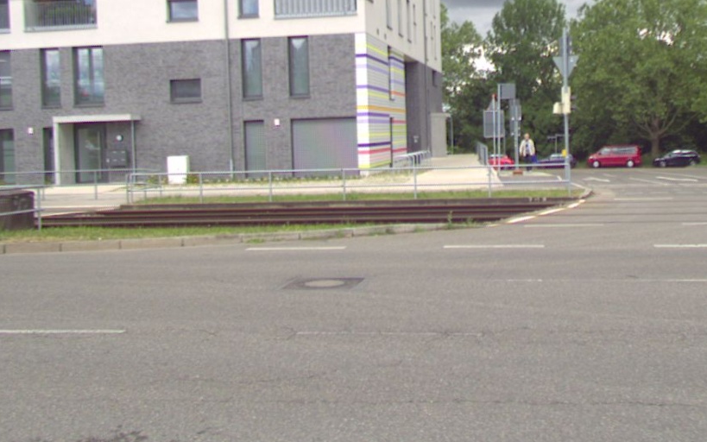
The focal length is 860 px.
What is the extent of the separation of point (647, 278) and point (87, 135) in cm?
3475

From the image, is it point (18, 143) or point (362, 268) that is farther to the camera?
point (18, 143)

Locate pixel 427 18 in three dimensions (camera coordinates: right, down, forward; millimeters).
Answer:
(4995, -13155, 56626)

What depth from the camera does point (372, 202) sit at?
22869 millimetres

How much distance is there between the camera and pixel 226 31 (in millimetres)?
36335

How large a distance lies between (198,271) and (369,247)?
2.93 meters

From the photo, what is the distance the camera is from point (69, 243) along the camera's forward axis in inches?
549

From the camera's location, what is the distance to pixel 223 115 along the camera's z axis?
121 ft

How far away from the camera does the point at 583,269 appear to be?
9.50 metres

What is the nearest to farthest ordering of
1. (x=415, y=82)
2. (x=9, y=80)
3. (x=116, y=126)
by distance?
(x=116, y=126)
(x=9, y=80)
(x=415, y=82)

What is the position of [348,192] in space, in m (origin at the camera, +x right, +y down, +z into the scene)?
(-0.13, -0.93, 28.27)

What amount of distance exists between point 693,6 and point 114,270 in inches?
2923

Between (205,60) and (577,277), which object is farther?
(205,60)

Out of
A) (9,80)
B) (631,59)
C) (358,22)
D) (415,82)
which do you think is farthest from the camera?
(631,59)

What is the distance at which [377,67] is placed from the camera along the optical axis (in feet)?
126

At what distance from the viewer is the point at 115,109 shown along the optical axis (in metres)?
37.8

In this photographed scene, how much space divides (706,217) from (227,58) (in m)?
24.6

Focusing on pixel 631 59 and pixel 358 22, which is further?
pixel 631 59

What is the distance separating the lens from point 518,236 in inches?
519

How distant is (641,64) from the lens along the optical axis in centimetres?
7310

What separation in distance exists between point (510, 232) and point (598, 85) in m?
65.8

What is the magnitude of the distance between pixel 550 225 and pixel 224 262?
653 cm

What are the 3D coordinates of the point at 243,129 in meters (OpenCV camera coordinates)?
(-4.60, -3.82, 36.78)
